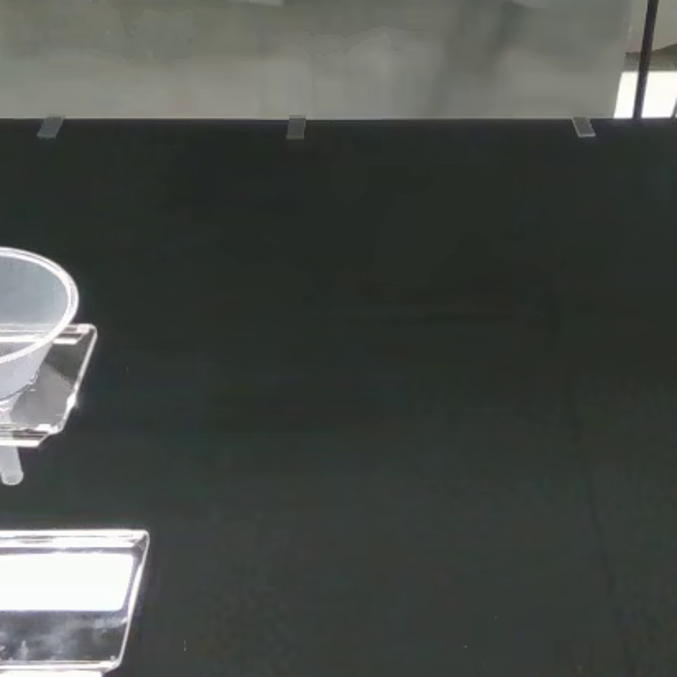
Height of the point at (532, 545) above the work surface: 0 centimeters.
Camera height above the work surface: 50 centimeters.
